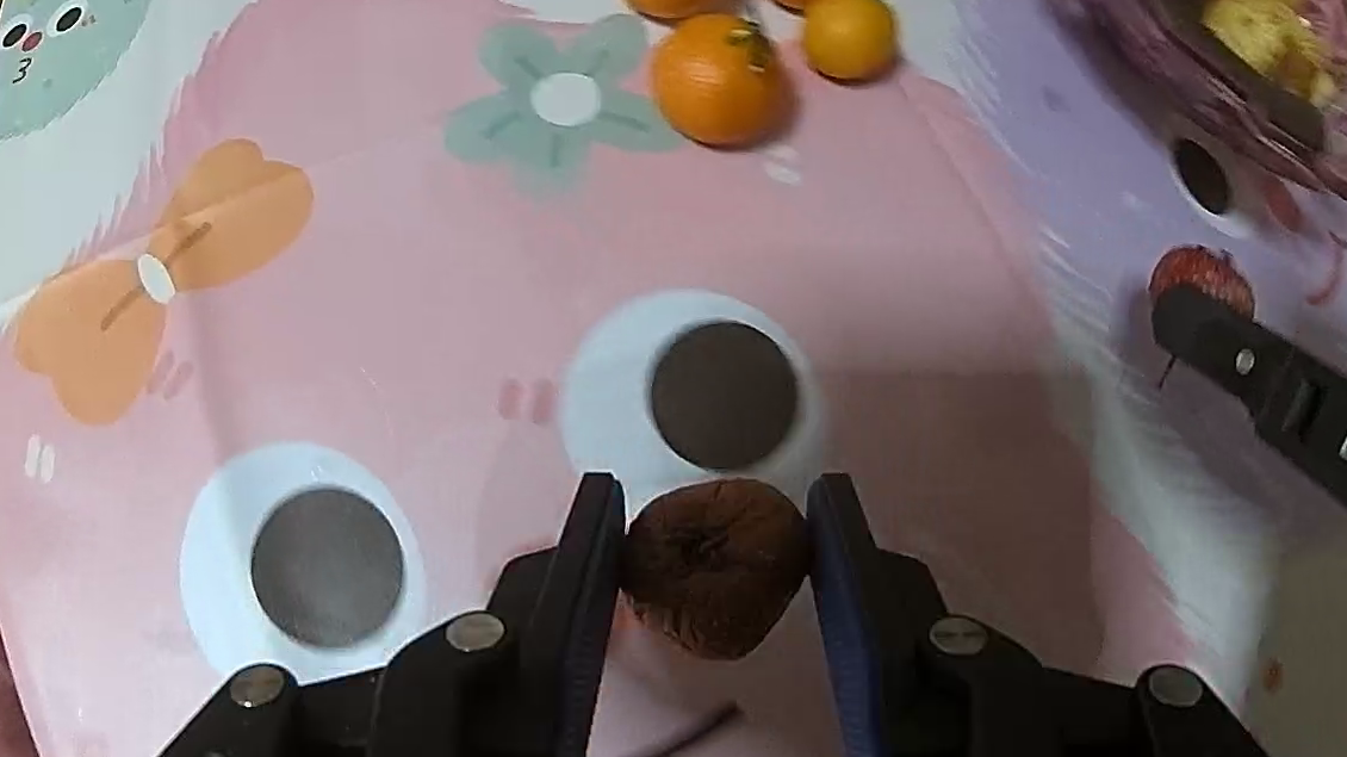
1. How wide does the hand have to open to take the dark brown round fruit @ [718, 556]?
1 inch.
